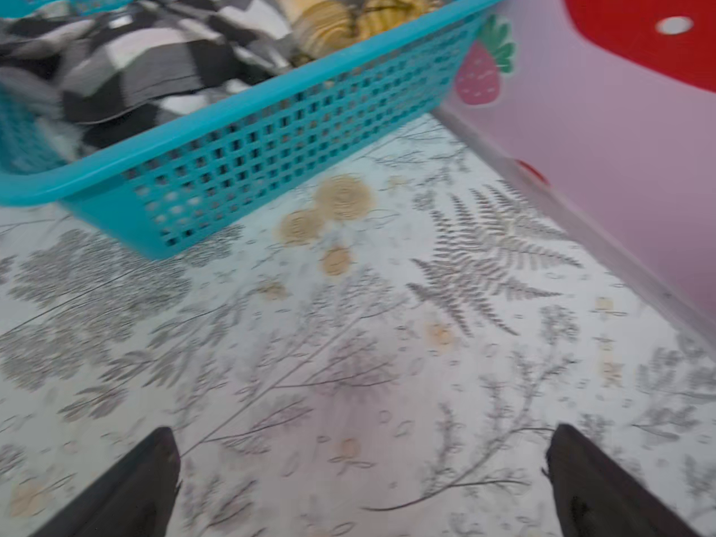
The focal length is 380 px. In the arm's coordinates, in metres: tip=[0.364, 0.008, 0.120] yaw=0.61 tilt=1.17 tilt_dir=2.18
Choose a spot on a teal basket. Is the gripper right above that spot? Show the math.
Teal basket: pixel (165, 187)
Where the gripper would land: (363, 509)
Error right in the picture ≈ -0.106 m
Error up in the picture ≈ 0.130 m
Picture right, in the arm's axes = (cos(yaw), sin(yaw)) = (cos(0.61), sin(0.61)) = (0.820, 0.573)
Picture up, in the arm's axes = (-sin(yaw), cos(yaw)) = (-0.573, 0.820)
Move = error right × picture right + error up × picture up = -0.106 × (0.820, 0.573) + 0.130 × (-0.573, 0.820) = (-0.161, 0.046) m
Goal = tip + move = (0.364, 0.008) + (-0.161, 0.046) = (0.203, 0.054) m
Distance to move = √((-0.161)² + 0.046²) = 0.167 m
Lined up (within 0.02 m)? 0.167 ≥ 0.02, so no
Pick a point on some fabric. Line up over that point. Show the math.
Fabric: pixel (113, 72)
Where the gripper would land: (363, 509)
Error right in the picture ≈ -0.135 m
Error up in the picture ≈ 0.176 m
Picture right, in the arm's axes = (cos(yaw), sin(yaw)) = (cos(0.61), sin(0.61)) = (0.820, 0.573)
Picture up, in the arm's axes = (-sin(yaw), cos(yaw)) = (-0.573, 0.820)
Move = error right × picture right + error up × picture up = -0.135 × (0.820, 0.573) + 0.176 × (-0.573, 0.820) = (-0.212, 0.067) m
Goal = tip + move = (0.364, 0.008) + (-0.212, 0.067) = (0.152, 0.075) m
Distance to move = √((-0.212)² + 0.067²) = 0.222 m
Lined up before the move (within 0.02 m)? 0.222 ≥ 0.02, so no
